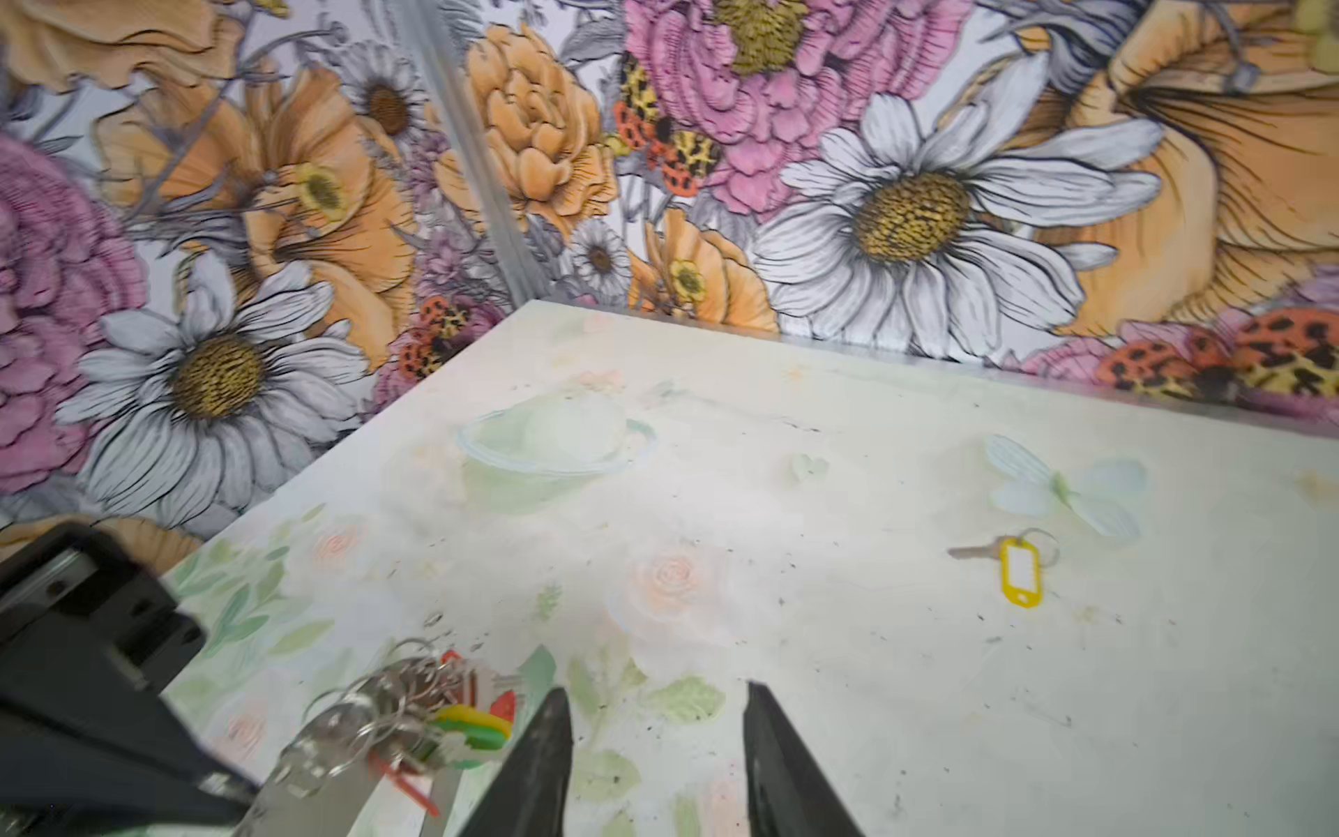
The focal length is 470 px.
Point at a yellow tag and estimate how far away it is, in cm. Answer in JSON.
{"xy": [1020, 559], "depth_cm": 33.7}
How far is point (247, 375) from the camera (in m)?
0.600
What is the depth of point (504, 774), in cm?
6.7
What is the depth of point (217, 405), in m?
0.584
